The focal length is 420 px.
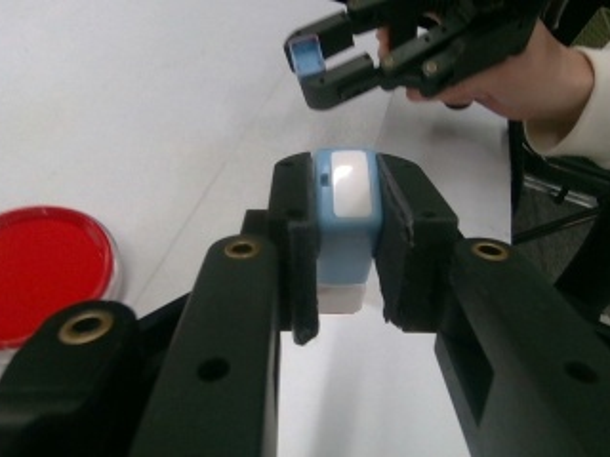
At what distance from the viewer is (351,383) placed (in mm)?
205

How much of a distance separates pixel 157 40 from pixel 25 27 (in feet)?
0.317

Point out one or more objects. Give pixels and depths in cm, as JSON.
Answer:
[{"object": "red petri dish", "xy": [14, 277], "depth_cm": 19.6}, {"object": "blue cap", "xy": [305, 50], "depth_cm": 22.6}]

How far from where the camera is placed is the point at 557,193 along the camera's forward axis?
4.331 ft

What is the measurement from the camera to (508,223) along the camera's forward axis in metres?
0.289

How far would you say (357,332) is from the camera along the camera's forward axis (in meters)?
0.221

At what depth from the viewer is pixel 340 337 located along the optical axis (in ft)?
0.714

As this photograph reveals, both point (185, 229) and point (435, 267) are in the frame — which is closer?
point (435, 267)

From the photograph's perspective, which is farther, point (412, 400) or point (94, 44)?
point (94, 44)

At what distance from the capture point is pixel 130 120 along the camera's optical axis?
285 millimetres

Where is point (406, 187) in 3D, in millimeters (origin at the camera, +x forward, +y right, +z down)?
(94, 23, -9)

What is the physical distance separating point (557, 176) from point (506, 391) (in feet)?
2.913

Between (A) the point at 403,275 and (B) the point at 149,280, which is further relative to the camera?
(B) the point at 149,280

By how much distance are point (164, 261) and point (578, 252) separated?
1.399 feet

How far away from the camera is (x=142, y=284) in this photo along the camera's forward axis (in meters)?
0.217

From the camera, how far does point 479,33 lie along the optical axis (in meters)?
0.205

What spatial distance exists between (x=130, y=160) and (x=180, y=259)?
0.082 meters

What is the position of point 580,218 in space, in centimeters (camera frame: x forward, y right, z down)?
(83.7, 57.0, -2.2)
